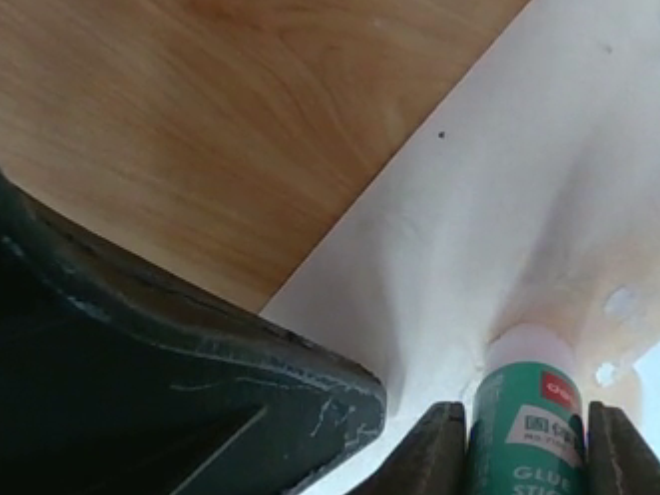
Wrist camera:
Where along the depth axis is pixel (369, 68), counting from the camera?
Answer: It's roughly 153mm from the lens.
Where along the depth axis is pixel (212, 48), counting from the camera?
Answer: It's roughly 159mm from the lens.
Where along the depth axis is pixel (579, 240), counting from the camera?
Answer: It's roughly 154mm from the lens.
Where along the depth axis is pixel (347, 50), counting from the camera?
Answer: It's roughly 153mm from the lens.
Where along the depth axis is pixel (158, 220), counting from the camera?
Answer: It's roughly 173mm from the lens.
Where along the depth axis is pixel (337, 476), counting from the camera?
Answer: It's roughly 183mm from the lens.
